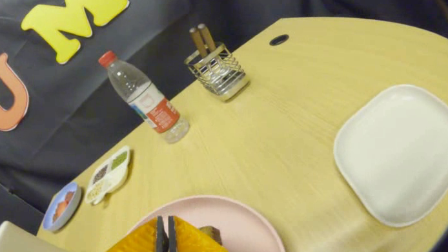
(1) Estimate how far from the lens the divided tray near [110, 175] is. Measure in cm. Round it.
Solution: 43cm.
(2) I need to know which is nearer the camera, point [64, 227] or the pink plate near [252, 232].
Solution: The pink plate near [252, 232].
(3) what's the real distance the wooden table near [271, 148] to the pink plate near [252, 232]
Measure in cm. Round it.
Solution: 13cm.
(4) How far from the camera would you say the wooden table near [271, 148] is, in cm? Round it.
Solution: 26cm.
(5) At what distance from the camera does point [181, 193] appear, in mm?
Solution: 286mm.
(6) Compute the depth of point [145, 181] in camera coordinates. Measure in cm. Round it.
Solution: 37cm.
